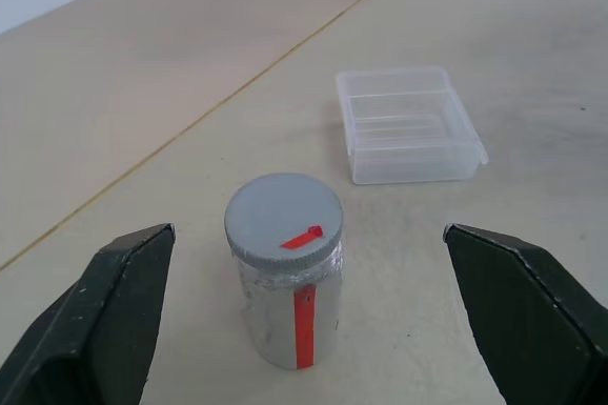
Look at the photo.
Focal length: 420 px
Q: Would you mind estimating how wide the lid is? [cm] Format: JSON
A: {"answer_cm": 4.5}
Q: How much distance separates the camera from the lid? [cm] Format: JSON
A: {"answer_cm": 16.2}
